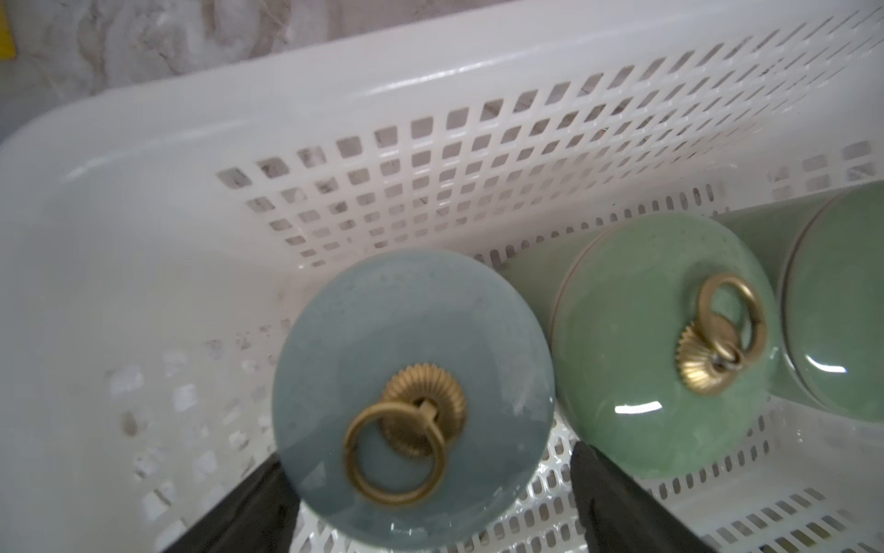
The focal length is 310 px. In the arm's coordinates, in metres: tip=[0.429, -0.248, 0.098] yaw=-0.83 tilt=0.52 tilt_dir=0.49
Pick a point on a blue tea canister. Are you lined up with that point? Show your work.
Blue tea canister: pixel (411, 335)
Spot straight below the gripper: (437, 461)
Offset right in the picture ≈ -0.010 m
Offset up in the picture ≈ 0.039 m
Picture right, in the arm's axes = (cos(yaw), sin(yaw)) = (cos(-0.83), sin(-0.83)) = (0.675, -0.738)
Picture up, in the arm's axes = (-sin(yaw), cos(yaw)) = (0.738, 0.675)
Move = offset right × picture right + offset up × picture up = -0.010 × (0.675, -0.738) + 0.039 × (0.738, 0.675) = (0.022, 0.034) m
Target = tip + move = (0.429, -0.248) + (0.022, 0.034) = (0.451, -0.214) m
Distance to move = √(0.022² + 0.034²) = 0.040 m
Lined up (within 0.02 m)? 0.040 ≥ 0.02, so no
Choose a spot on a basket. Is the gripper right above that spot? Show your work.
Basket: pixel (240, 96)
Spot straight below the gripper: (437, 461)
Offset right in the picture ≈ -0.045 m
Offset up in the picture ≈ 0.087 m
Picture right, in the arm's axes = (cos(yaw), sin(yaw)) = (cos(-0.83), sin(-0.83)) = (0.675, -0.738)
Picture up, in the arm's axes = (-sin(yaw), cos(yaw)) = (0.738, 0.675)
Move = offset right × picture right + offset up × picture up = -0.045 × (0.675, -0.738) + 0.087 × (0.738, 0.675) = (0.034, 0.092) m
Target = tip + move = (0.429, -0.248) + (0.034, 0.092) = (0.463, -0.156) m
Distance to move = √(0.034² + 0.092²) = 0.098 m
Lined up (within 0.02 m)? 0.098 ≥ 0.02, so no
